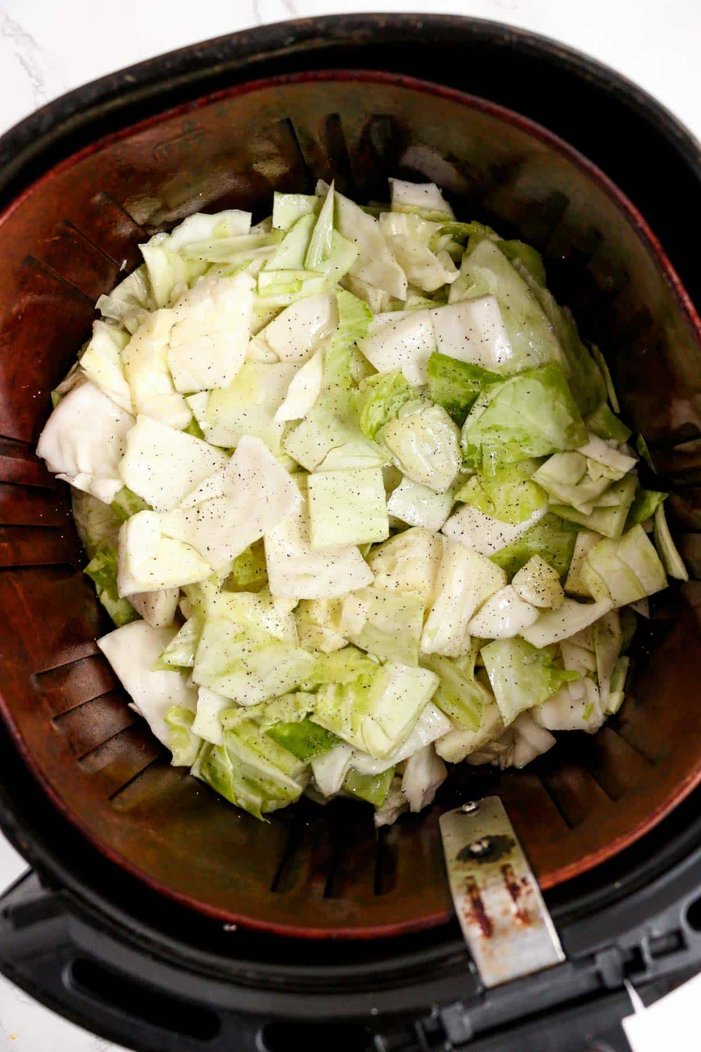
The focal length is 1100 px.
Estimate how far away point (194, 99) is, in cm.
31.8
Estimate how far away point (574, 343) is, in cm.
36.3
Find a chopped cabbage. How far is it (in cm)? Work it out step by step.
Pixel: (141, 677)
Endpoints: (123, 626), (169, 740)
Apparent span = √((169 − 123)² + (740 − 626)²) = 123 px
True span ≈ 4.0 cm
Distance = focal length × true span ÷ apparent span = 1100 × 4.0 ÷ 123 = 35.8 cm
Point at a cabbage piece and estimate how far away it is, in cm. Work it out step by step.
Pixel: (333, 393)
Endpoints: (310, 470), (356, 298)
Apparent span = √((356 − 310)² + (470 − 298)²) = 178 px
True span ≈ 5.7 cm
Distance = focal length × true span ÷ apparent span = 1100 × 5.7 ÷ 178 = 35.2 cm
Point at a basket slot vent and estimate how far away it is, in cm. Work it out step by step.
Pixel: (352, 857)
Endpoints: (349, 897), (354, 802)
Apparent span = √((354 − 349)² + (897 − 802)²) = 95 px
True span ≈ 3.0 cm
Distance = focal length × true span ÷ apparent span = 1100 × 3.0 ÷ 95 = 34.7 cm
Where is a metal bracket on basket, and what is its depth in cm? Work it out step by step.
Pixel: (497, 893)
Endpoints: (465, 805), (524, 973)
Apparent span = √((524 − 465)² + (973 − 805)²) = 178 px
True span ≈ 4.8 cm
Distance = focal length × true span ÷ apparent span = 1100 × 4.8 ÷ 178 = 29.7 cm
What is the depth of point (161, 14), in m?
0.40
